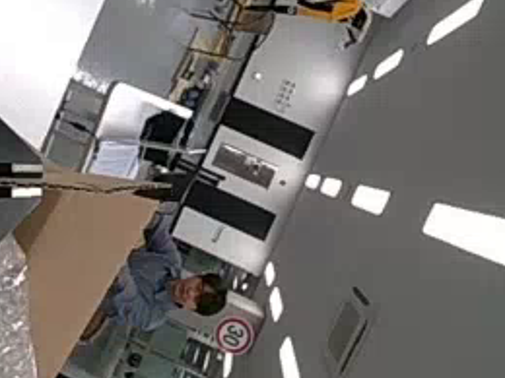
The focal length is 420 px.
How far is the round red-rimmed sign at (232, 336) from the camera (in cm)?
484.7
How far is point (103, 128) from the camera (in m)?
1.090
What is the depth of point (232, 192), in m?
10.756
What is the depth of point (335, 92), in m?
10.027
